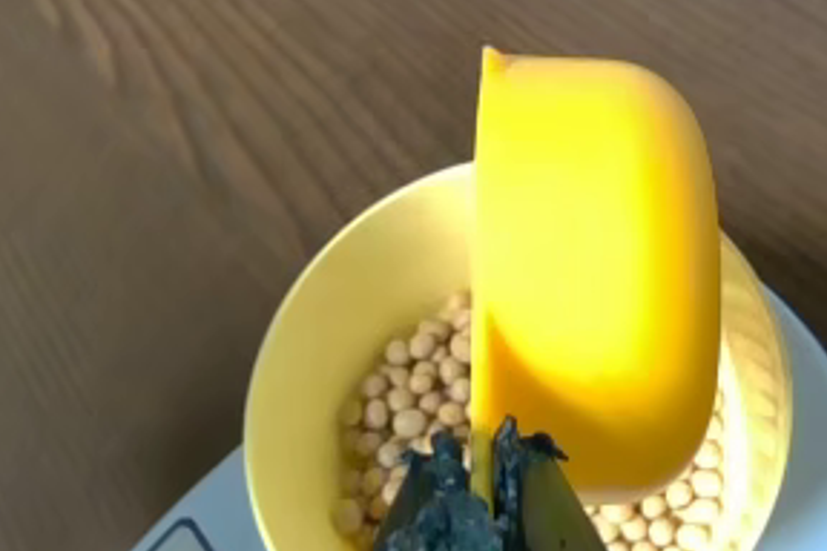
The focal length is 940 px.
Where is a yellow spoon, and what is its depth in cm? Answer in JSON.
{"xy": [595, 239], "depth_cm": 11.0}
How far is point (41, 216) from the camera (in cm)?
37.9
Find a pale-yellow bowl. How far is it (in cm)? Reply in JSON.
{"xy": [391, 265], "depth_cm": 24.0}
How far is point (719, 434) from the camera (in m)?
0.22
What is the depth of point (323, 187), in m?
0.35
